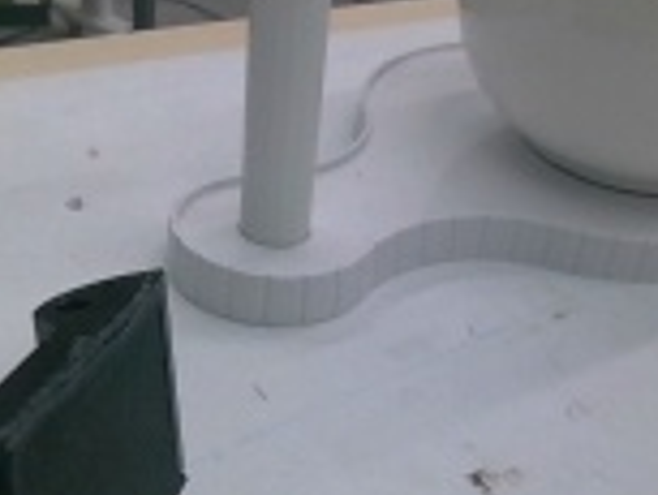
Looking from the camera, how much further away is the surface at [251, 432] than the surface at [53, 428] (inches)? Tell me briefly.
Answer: Estimated 5.6 inches.
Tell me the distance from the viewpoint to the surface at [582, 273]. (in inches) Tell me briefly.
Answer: About 11.4 inches.
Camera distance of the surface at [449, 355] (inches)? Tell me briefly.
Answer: Depth: 9.8 inches.
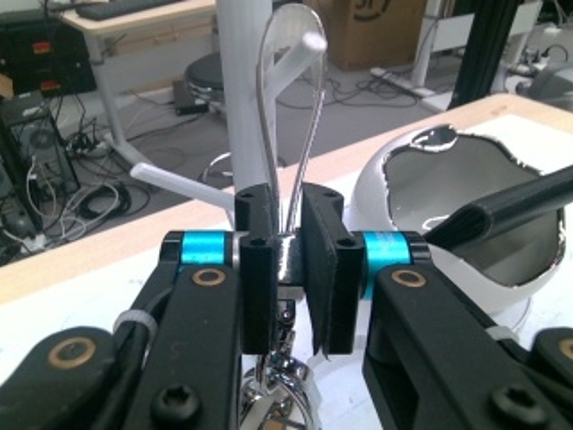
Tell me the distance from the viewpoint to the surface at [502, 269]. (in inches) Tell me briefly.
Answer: About 10.2 inches.
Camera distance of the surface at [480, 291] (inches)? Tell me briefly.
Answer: Depth: 9.1 inches.
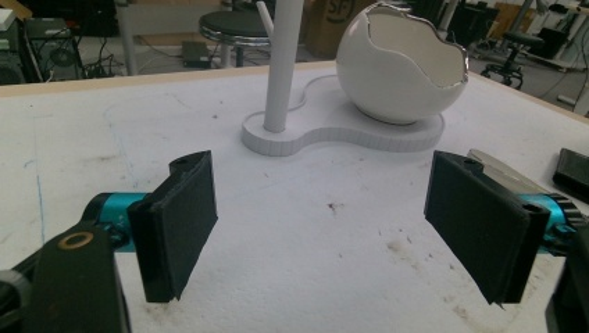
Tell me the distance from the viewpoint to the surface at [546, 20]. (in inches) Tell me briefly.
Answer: About 135.1 inches.
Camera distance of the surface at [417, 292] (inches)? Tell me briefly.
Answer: Depth: 7.0 inches.
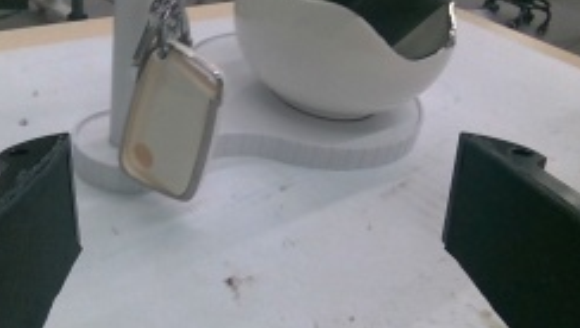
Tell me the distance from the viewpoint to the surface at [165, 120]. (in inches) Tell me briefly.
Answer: About 8.4 inches.
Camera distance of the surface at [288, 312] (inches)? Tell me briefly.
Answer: Depth: 8.4 inches.
